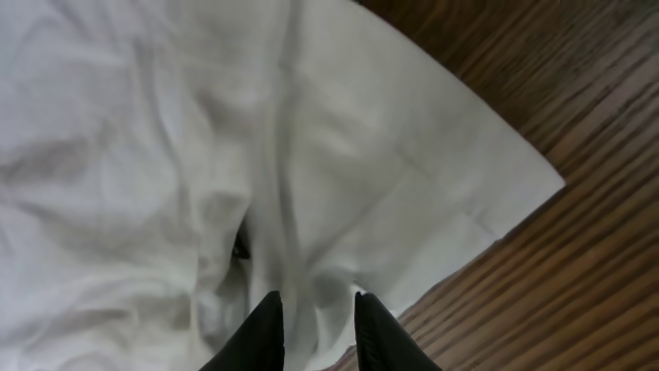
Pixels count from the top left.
Query: Need the farther of pixel (x=493, y=298) and pixel (x=139, y=285) from the camera.
Result: My answer is pixel (x=139, y=285).
Query: Pick the nearer of pixel (x=33, y=212) and pixel (x=145, y=25).
Result: Closer: pixel (x=145, y=25)
Query: Taking depth into account, what's the distance between the white shirt at (x=207, y=123) and pixel (x=402, y=170)?
Result: Best guess: 67 millimeters.
Query: Judge whether the white shirt at (x=207, y=123) lies more than 50 millimeters away from the camera.
Result: yes
